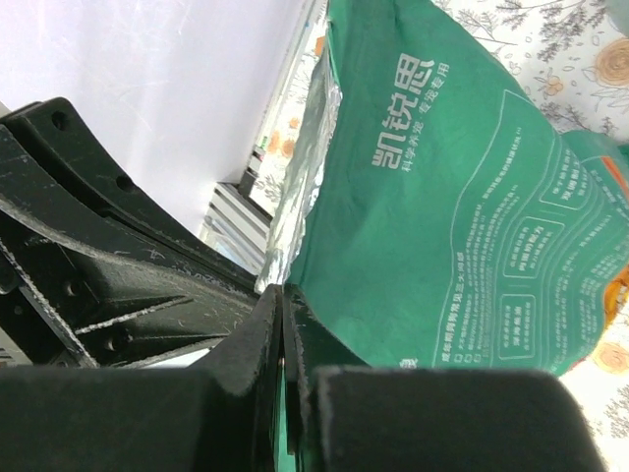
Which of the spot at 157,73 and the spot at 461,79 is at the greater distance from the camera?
It would be the spot at 157,73.
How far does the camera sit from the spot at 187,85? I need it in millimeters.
About 626 millimeters.
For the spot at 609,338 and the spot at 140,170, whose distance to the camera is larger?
the spot at 140,170
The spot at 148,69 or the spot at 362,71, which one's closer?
I'd say the spot at 362,71.
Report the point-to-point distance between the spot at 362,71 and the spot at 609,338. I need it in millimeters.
About 382 millimeters apart.
